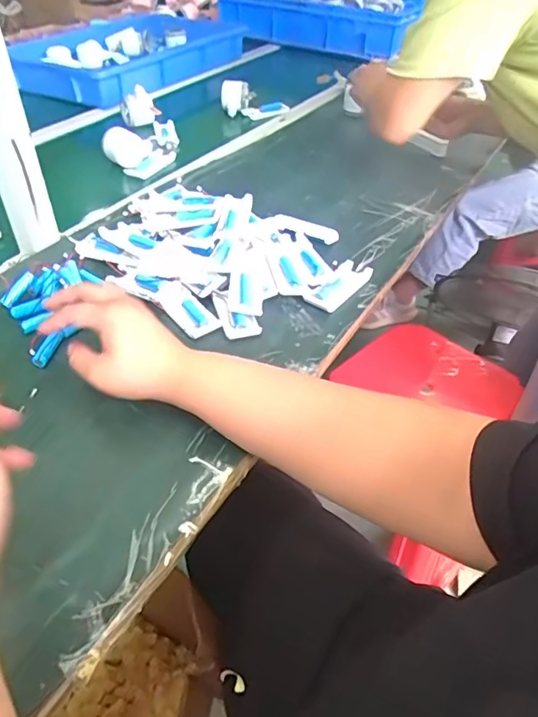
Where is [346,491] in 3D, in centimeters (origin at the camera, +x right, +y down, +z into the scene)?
(6.3, 10.8, 42.3)

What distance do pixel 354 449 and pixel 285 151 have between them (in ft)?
2.510

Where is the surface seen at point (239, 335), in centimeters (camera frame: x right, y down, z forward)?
(-3.3, -2.6, 58.9)

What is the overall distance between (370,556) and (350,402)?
0.685ft

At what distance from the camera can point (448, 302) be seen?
144.9 cm

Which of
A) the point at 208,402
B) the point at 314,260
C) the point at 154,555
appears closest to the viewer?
the point at 154,555

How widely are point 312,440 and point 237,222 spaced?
376mm

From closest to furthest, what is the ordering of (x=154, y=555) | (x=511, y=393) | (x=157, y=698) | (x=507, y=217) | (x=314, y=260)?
(x=154, y=555) → (x=314, y=260) → (x=157, y=698) → (x=511, y=393) → (x=507, y=217)

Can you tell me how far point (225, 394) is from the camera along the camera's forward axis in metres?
0.463

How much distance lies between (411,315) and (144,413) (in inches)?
59.22

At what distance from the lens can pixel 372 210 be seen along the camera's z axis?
837 mm

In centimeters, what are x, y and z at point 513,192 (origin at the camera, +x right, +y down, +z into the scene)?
(66.3, -45.0, 142.2)

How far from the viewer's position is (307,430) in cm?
43.1

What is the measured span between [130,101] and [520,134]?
2.389ft

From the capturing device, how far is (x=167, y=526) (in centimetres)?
42.9

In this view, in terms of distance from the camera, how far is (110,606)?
0.379 m

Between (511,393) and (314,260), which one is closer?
(314,260)

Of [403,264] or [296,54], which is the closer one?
[403,264]

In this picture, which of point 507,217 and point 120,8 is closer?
point 507,217

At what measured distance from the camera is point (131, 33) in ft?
4.738

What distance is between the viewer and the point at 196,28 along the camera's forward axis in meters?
1.488

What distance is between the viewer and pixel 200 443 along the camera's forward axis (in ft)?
1.582

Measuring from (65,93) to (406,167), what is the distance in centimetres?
73.7
